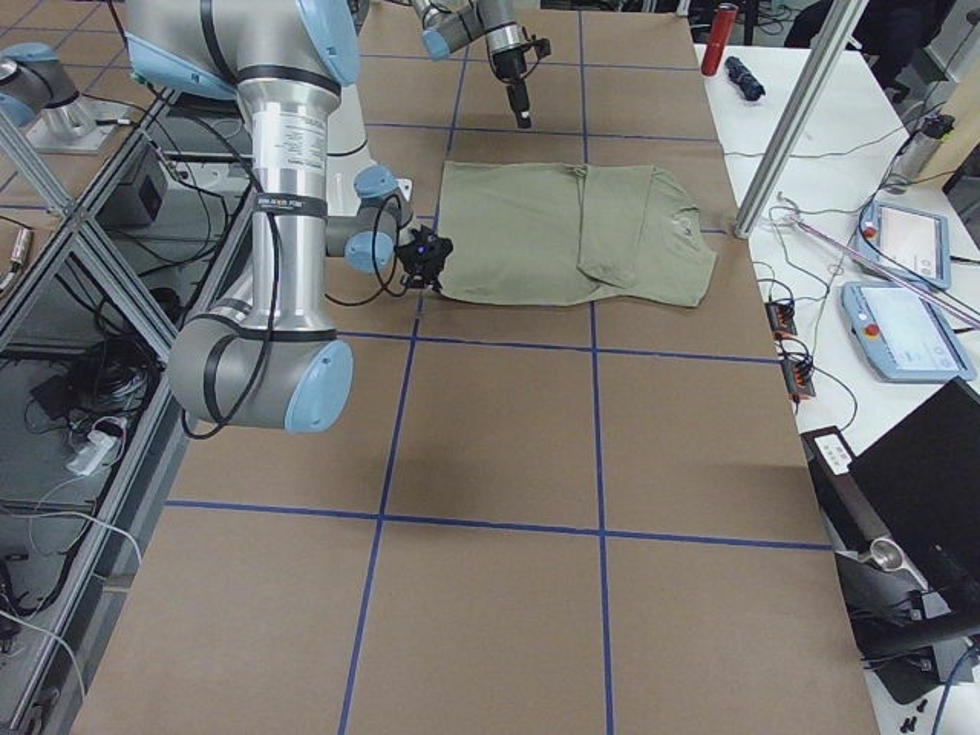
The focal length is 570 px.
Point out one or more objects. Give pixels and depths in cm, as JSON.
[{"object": "long pink grabber stick", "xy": [870, 264], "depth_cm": 150.1}, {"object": "dark blue folded umbrella", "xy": [738, 72], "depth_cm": 204.0}, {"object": "grey water bottle", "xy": [922, 144], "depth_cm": 165.9}, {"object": "aluminium frame post", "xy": [839, 25], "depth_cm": 102.1}, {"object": "black laptop computer", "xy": [921, 480], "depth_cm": 87.5}, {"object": "orange black electronics board", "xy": [781, 316], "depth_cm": 137.8}]
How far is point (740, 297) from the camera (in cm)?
132.5
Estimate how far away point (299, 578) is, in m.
0.963
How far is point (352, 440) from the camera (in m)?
1.111
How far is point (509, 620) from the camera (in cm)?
92.5
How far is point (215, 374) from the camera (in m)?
0.671
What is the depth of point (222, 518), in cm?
102.4
